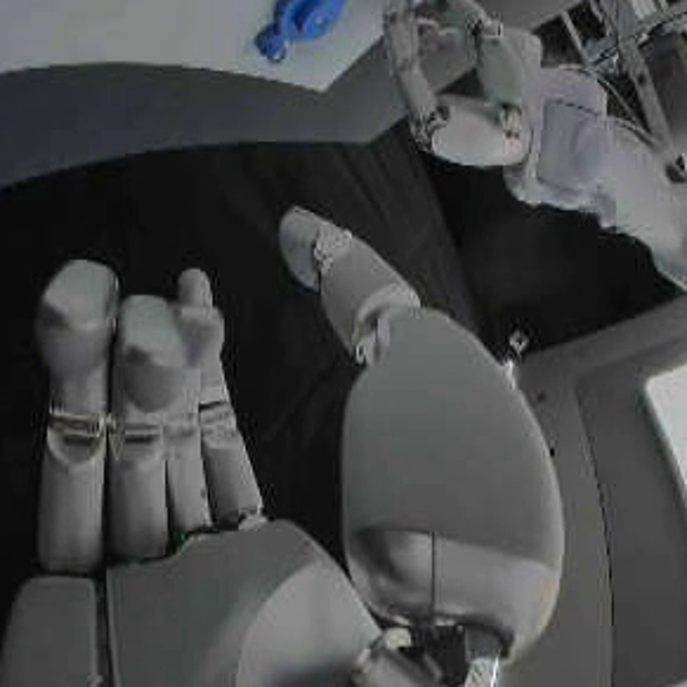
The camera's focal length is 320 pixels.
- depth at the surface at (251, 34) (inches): 7.4
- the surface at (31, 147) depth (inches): 4.8
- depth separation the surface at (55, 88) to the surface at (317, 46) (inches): 5.8
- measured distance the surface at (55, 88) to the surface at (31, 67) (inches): 1.0
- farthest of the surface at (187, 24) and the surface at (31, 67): surface at (187, 24)
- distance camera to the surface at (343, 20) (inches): 9.3
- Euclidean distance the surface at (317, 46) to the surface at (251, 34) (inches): 3.5
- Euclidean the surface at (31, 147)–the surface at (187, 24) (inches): 4.9
